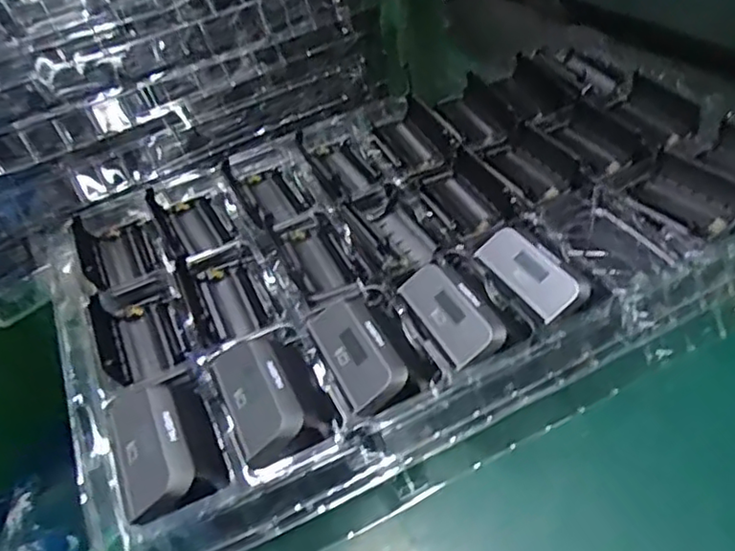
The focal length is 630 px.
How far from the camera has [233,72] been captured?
0.551 m

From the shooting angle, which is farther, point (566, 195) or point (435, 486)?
point (566, 195)

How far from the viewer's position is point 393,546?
1.099ft

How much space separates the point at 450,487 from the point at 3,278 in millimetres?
433

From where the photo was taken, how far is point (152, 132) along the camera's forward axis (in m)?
0.550

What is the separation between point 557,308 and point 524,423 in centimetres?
7.1

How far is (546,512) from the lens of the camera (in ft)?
1.088

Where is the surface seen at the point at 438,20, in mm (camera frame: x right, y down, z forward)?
(64, -223, 555)

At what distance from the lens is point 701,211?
40.9 cm

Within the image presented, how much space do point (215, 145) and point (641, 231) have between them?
0.383 metres

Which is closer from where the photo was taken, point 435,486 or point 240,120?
point 435,486

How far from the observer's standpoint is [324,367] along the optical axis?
35.9cm

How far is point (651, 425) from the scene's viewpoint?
14.02 inches

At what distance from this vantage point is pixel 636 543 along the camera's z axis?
307mm

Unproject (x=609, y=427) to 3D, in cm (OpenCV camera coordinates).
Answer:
(14.3, 9.0, 36.1)

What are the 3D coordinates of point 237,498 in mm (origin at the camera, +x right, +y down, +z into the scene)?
(-64, 113, 320)

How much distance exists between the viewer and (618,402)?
0.372 metres

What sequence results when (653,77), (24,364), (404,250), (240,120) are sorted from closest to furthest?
(404,250)
(653,77)
(240,120)
(24,364)

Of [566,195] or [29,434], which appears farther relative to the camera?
[29,434]

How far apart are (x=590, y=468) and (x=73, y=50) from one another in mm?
450

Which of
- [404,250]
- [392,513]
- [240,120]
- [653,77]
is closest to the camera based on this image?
[392,513]

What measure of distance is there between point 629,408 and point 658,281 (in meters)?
0.083

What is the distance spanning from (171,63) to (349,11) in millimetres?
162
